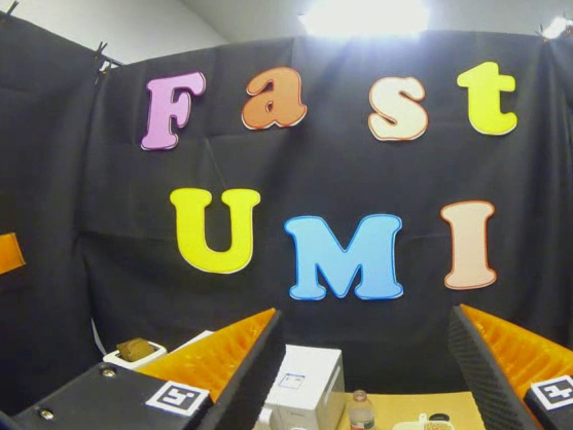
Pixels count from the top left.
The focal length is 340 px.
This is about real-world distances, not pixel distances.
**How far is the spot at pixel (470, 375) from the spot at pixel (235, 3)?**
347.9cm

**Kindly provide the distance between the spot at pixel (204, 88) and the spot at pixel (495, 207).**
108.1cm

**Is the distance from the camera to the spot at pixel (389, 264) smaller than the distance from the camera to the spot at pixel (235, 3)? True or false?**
True

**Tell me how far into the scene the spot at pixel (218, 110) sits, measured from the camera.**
109.9cm

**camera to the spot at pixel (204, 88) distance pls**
110.8cm

